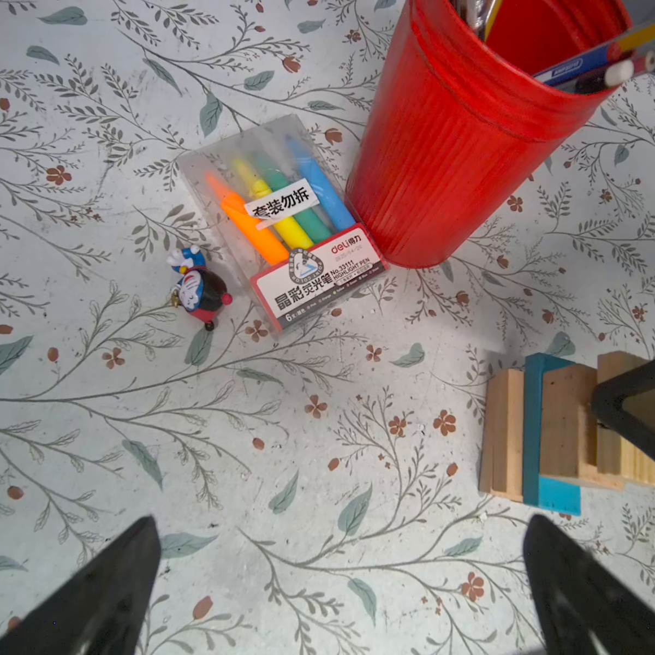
Align with the red pencil cup: left or right?
Right.

up or down in the cam view to aim at the red pencil cup
Up, in its own frame.

What is the separation between the fingertips and the blue block?
The fingertips are 18.0 centimetres from the blue block.

Estimate the distance from the camera to the red pencil cup.
It's about 17.2 centimetres away.

